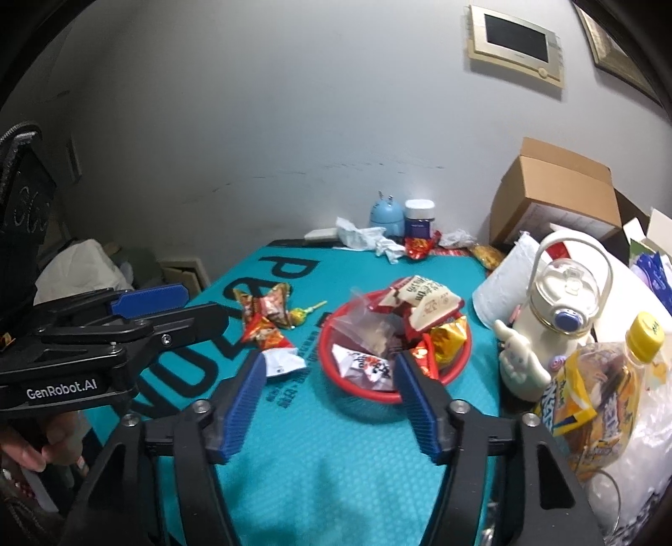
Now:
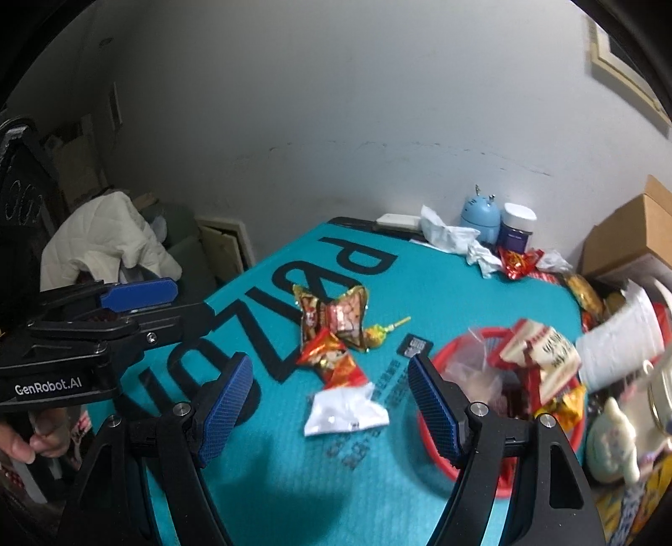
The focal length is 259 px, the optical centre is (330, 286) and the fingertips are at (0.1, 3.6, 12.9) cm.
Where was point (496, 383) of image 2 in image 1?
[383, 327]
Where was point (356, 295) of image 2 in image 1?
[279, 289]
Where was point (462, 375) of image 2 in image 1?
[349, 321]
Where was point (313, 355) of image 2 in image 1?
[251, 334]
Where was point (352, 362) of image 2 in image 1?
[280, 335]
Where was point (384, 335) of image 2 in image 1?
[304, 315]
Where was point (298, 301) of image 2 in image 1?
[239, 300]
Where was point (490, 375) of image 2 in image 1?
[376, 321]
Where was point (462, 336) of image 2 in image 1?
[351, 299]
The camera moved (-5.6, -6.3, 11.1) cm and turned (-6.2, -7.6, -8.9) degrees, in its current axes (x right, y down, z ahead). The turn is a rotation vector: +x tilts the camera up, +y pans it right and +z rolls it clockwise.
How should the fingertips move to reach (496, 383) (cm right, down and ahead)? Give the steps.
Match in image 1: (383, 327)
Lens distortion: too large to triangulate
Estimated depth ≈ 19.5 cm
Right of the camera ≈ 15.6 cm
Down from the camera ≈ 9.1 cm
From the fingertips = (right, down, depth) − fingertips = (15.6, 9.1, 19.5) − (0.1, 3.6, 12.9) = (15.5, 5.5, 6.6) cm
Between the fingers? no
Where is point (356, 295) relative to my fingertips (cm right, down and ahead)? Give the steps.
Match in image 1: (279, 289)
Lens distortion: small
Corrected for the turn = (279, 289) rotated by (6.2, 7.6, 8.9) degrees = (316, 256)
Parallax in x = 316 − 356 = -40 px
Pixels from centre = 316 − 330 = -14 px
Depth = (focal length × move right − pixels from centre × move ahead) ÷ parallax = (259 × (-5.6) − (-14) × 11.1) ÷ (-40) = (-1450.4 − (-155.4)) ÷ (-40) = -1295 ÷ (-40) = 32.4 cm
Right of the camera = (x − centre x) × depth ÷ focal length = (356 − 330) × 32.4 ÷ 259 = 3.3 cm
Down from the camera = (y − centre y) × depth ÷ focal length = (295 − 286) × 32.4 ÷ 259 = 1.1 cm
From the fingertips = (right, down, depth) − fingertips = (3.3, 1.1, 32.4) − (0.1, 3.6, 12.9) = (3.2, -2.5, 19.5) cm
Between the fingers? no
